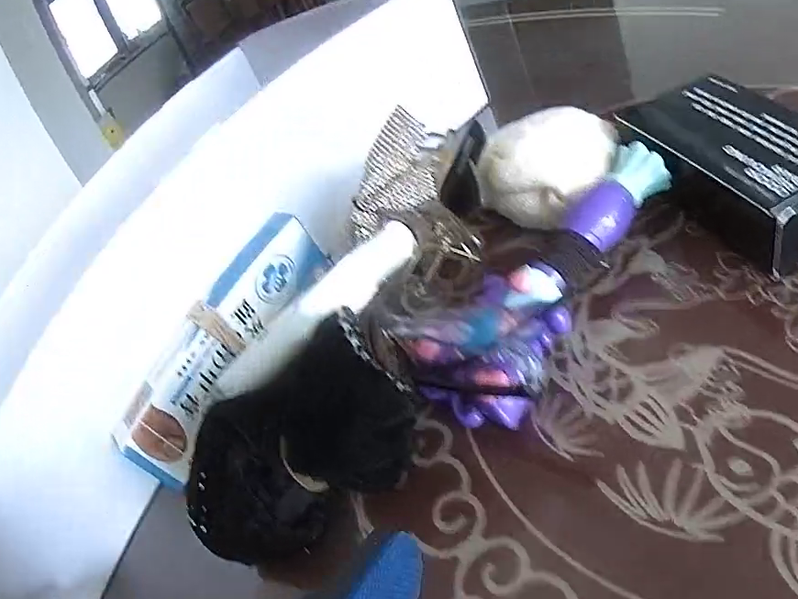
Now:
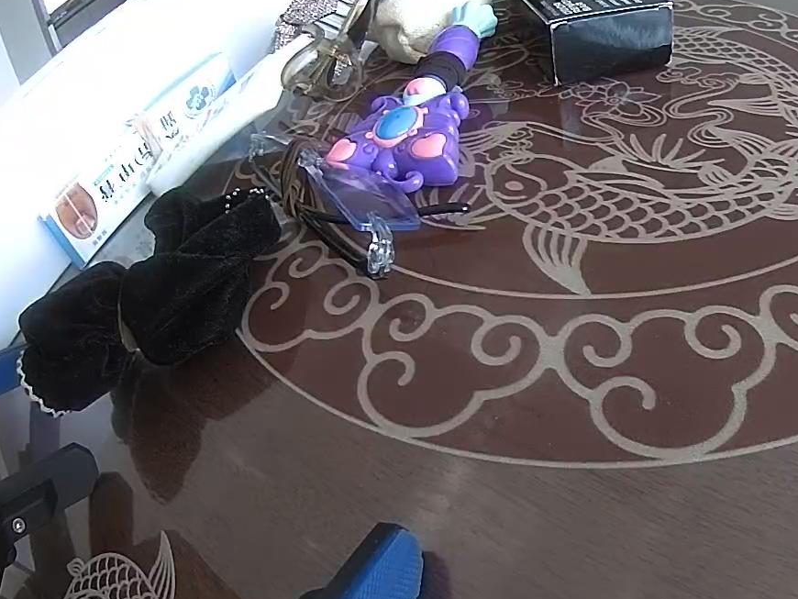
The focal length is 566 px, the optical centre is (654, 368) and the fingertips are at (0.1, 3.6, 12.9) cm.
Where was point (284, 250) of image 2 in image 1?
[464, 546]
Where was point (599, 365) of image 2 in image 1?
out of view
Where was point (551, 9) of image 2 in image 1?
[755, 186]
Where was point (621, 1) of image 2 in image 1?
out of view
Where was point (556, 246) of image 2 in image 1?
out of view
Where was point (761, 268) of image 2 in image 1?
out of view
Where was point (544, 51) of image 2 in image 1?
[724, 227]
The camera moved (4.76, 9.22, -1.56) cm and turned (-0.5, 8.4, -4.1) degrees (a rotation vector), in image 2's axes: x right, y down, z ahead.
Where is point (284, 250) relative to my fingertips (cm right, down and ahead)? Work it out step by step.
In image 1: (464, 546)
Lens distortion: too large to triangulate
Depth: about 17.0 cm
Right of the camera: about -13.4 cm
Down from the camera: about -4.3 cm
Offset = (right, down, depth) - fingertips = (-13.4, -4.3, 17.0) - (0.1, 3.6, 12.9) = (-13.5, -7.9, 4.1) cm
Would the fingertips close on that exact spot? no
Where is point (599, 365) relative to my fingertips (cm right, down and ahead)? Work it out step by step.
In image 1: out of view, so can't triangulate
Depth: about 14.1 cm
Right of the camera = (x - centre x) * depth / focal length = (599 - 654) * 14.1 / 566 = -1.4 cm
Down from the camera = (y - centre y) * depth / focal length = (365 - 368) * 14.1 / 566 = -0.1 cm
Offset = (right, down, depth) - fingertips = (-1.4, -0.1, 14.1) - (0.1, 3.6, 12.9) = (-1.5, -3.7, 1.2) cm
Would the fingertips close on that exact spot? no
